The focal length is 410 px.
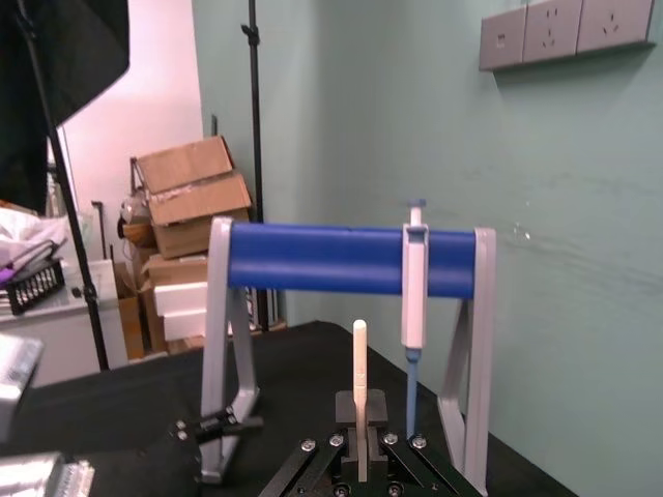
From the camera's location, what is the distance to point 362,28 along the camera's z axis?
1048 millimetres

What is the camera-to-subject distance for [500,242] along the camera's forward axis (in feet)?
2.59

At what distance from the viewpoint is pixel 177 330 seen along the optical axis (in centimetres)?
161.4

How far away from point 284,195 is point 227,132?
0.71m

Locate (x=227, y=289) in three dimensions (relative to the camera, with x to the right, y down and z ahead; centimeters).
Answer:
(-11.3, 3.6, 42.7)

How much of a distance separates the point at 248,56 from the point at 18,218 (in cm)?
106.6

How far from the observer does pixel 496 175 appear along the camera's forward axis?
2.549 ft

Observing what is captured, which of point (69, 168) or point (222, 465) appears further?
point (69, 168)

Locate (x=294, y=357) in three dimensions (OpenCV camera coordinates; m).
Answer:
(-0.069, 0.174, 0.693)

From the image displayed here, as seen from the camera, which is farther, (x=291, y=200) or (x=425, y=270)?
(x=291, y=200)

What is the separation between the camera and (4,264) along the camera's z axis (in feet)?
3.50

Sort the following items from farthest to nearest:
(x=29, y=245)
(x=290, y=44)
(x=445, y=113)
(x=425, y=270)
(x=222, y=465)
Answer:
(x=290, y=44) > (x=29, y=245) > (x=445, y=113) > (x=222, y=465) > (x=425, y=270)

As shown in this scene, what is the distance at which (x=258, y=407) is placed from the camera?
1.856ft

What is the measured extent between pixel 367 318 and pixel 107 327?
721 millimetres

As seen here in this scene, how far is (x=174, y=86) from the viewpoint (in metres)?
2.30

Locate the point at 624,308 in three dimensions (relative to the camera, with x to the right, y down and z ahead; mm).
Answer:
(442, 81, 619)

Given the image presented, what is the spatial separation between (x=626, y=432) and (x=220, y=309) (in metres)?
0.66

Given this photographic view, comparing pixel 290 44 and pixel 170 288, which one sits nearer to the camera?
pixel 290 44

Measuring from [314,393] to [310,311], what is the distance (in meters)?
0.94

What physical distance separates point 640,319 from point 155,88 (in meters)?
2.43

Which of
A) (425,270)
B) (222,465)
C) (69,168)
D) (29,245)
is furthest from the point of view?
(69,168)

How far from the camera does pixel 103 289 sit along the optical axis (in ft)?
3.76

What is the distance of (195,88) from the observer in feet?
7.73
